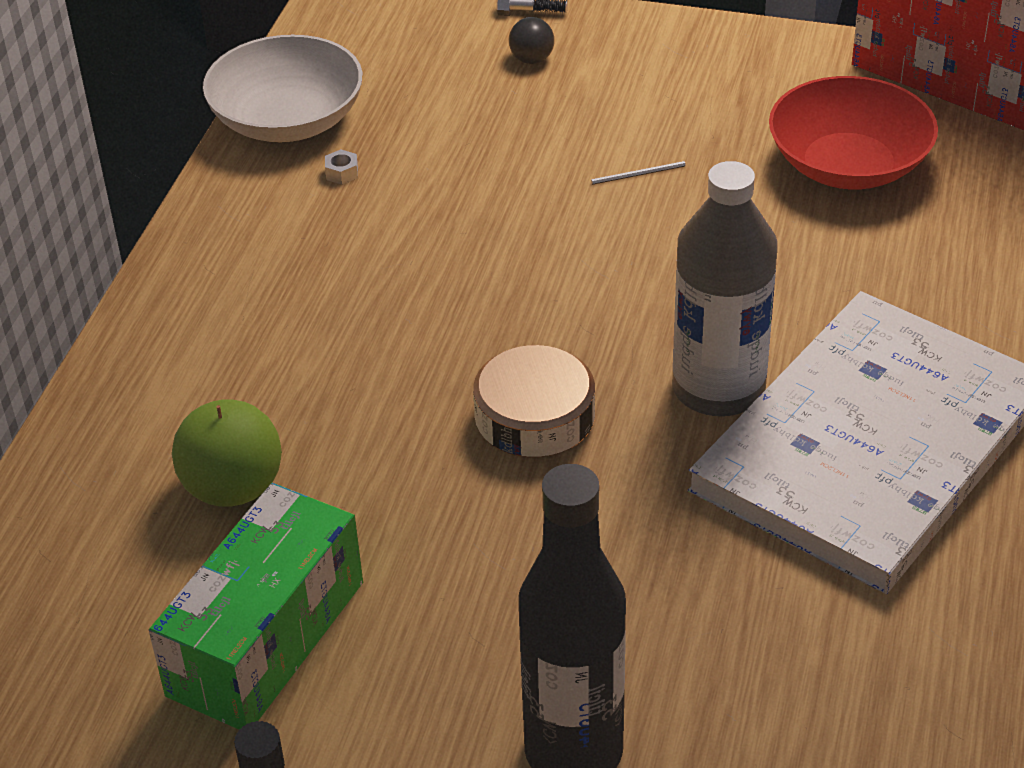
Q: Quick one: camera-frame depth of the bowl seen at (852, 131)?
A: approx. 1.62m
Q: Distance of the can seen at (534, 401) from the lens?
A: approx. 1.36m
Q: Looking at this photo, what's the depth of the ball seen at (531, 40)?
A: approx. 1.68m
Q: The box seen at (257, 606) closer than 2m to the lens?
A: yes
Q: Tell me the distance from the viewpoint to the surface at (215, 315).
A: approx. 1.49m
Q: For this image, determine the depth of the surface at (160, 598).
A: approx. 1.29m
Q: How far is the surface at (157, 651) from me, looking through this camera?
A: approx. 1.19m
